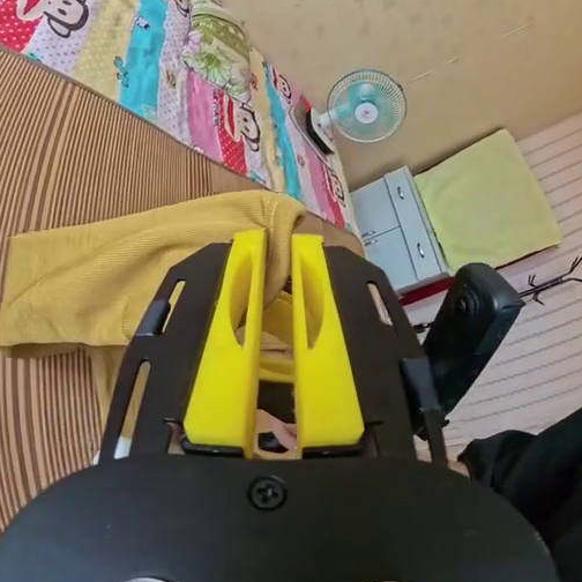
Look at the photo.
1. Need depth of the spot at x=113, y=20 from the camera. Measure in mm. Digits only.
495
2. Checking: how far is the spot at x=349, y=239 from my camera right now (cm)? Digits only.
128.5
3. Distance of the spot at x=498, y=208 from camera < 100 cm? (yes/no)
No.
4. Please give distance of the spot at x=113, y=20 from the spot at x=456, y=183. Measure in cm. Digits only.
220.6
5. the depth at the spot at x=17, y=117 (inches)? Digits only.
12.6
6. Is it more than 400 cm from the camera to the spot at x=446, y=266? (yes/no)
No.
